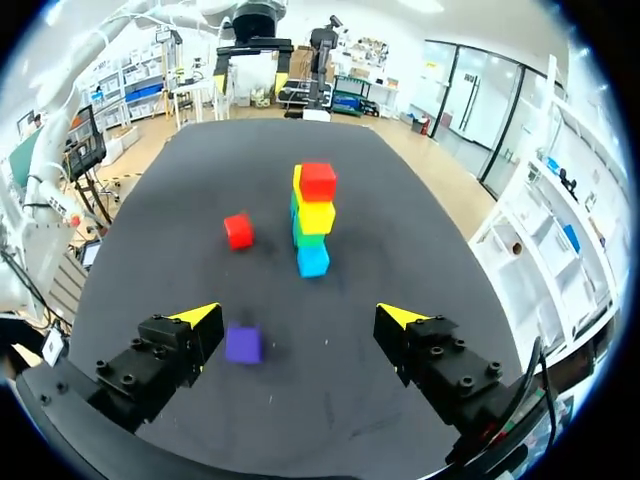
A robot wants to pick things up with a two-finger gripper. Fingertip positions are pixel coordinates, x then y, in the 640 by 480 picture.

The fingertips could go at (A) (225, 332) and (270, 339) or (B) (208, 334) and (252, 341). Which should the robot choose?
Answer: A

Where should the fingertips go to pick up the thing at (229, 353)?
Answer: [[220, 346], [273, 350]]

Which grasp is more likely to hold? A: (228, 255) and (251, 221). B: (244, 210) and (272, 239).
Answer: A

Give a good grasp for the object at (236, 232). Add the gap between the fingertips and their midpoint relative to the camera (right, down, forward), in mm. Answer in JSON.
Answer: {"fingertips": [[220, 240], [257, 231]], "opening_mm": 52, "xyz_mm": [-90, 5, 276]}

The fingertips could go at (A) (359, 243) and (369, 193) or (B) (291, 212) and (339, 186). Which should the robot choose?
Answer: B

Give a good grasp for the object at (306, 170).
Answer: [[291, 206], [341, 203]]

